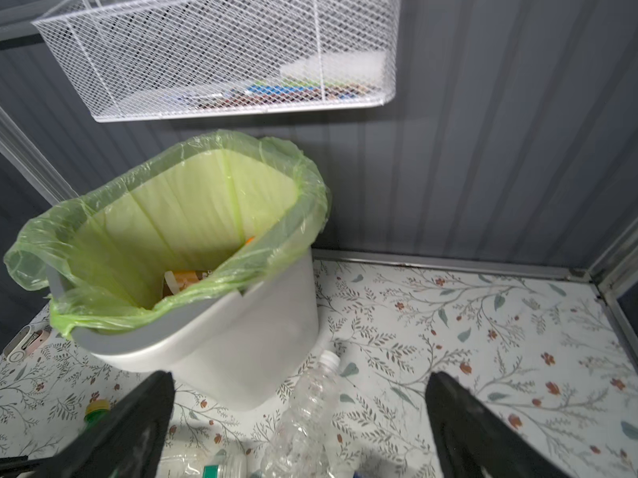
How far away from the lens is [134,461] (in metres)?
0.075

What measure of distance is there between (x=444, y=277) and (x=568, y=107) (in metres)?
0.294

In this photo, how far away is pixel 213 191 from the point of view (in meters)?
0.414

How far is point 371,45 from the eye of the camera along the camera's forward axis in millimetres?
237

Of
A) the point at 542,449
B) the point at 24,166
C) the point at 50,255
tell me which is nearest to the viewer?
the point at 50,255

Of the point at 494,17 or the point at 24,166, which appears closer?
the point at 494,17

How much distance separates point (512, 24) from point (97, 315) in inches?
18.83

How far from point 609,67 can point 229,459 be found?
2.078 ft

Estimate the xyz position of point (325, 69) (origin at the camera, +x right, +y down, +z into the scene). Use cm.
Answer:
(0.6, -15.2, 25.3)

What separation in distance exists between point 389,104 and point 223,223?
314 millimetres

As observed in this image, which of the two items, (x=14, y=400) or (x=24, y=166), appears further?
(x=24, y=166)

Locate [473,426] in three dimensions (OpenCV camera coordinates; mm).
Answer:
(39, 45, 72)

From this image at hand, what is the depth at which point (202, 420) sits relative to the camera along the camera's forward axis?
1.354 feet

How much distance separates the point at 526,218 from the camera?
47.8cm

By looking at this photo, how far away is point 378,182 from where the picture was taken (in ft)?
1.575

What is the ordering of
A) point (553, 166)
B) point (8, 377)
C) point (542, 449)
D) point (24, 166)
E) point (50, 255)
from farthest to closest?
point (24, 166), point (8, 377), point (553, 166), point (542, 449), point (50, 255)

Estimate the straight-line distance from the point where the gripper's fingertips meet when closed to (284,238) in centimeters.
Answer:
14.0

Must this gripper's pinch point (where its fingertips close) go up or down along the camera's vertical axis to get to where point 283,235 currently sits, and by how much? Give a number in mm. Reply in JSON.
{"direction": "up", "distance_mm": 51}

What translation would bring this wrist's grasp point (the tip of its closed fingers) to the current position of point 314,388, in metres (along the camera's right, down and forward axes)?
(-0.001, 0.172, 0.331)

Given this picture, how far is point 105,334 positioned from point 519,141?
20.25 inches

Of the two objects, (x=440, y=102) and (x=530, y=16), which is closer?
(x=530, y=16)

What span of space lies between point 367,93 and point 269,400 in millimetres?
423

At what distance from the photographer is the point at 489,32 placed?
311mm

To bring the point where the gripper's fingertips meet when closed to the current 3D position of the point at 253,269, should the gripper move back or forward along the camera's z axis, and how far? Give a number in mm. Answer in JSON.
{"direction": "forward", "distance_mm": 110}

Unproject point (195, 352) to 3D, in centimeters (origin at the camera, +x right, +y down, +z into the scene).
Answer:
(-10.8, 9.3, 23.0)

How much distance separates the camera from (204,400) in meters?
0.432

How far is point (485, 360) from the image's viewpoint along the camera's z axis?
0.430 metres
